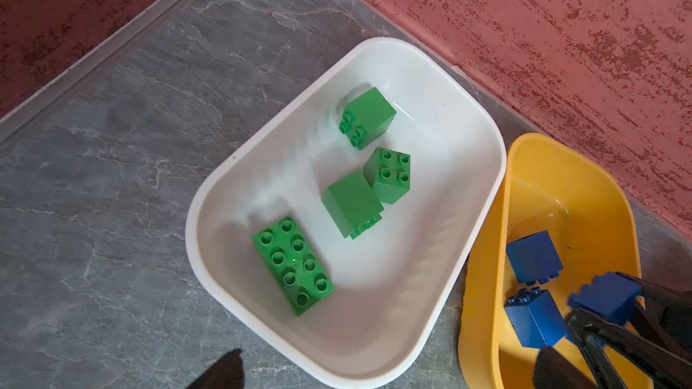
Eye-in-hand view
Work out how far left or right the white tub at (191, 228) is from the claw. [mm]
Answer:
Left 108 mm.
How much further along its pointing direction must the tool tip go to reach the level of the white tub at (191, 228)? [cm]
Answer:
About 7.8 cm.
